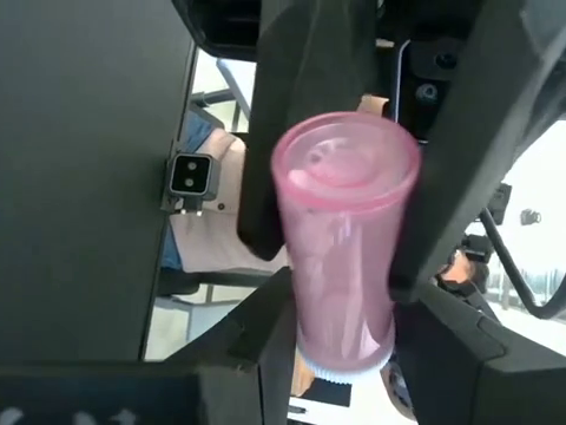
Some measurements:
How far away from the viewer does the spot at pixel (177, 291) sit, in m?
0.979

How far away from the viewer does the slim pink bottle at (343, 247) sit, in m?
0.063

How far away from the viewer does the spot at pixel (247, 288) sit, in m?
1.066

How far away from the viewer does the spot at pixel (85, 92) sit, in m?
0.323

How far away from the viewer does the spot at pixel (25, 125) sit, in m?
0.278

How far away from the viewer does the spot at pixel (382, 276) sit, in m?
0.070

